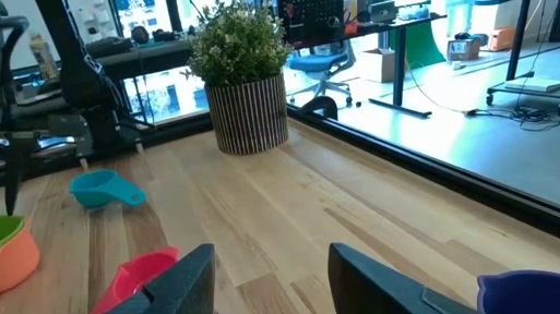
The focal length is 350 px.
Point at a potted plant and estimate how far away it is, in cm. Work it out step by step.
Location: (241, 50)
Endpoints: (199, 76), (282, 78)
Size in the image = √((282 − 199)² + (78 − 76)²) = 83 px
True size ≈ 13.2 cm
Depth = focal length × true size / size in the image = 350 × 13.2 / 83 = 55.7 cm
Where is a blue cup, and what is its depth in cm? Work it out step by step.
Location: (98, 186)
Endpoints: (70, 190), (136, 186)
Size in the image = √((136 − 70)² + (190 − 186)²) = 66 px
True size ≈ 9.6 cm
Depth = focal length × true size / size in the image = 350 × 9.6 / 66 = 50.9 cm
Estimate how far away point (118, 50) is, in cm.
107.7
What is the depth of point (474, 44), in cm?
359.8
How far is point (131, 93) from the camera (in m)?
1.050
